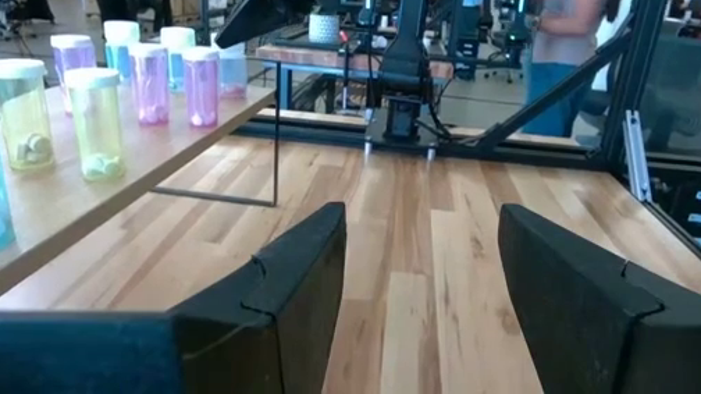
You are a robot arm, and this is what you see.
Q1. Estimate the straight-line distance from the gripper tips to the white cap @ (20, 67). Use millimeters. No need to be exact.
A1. The white cap @ (20, 67) is 264 mm away.

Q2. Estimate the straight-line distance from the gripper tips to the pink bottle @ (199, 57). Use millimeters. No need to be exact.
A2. The pink bottle @ (199, 57) is 289 mm away.

